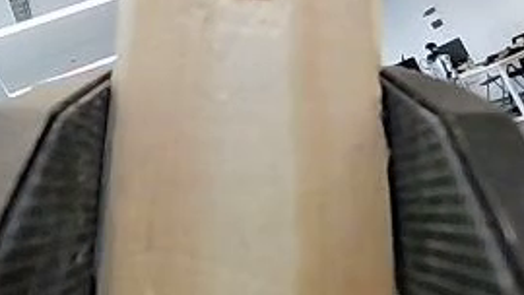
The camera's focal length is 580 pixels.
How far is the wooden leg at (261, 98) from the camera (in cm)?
8.3
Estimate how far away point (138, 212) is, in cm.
8.0
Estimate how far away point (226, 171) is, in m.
0.082
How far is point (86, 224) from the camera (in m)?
0.077
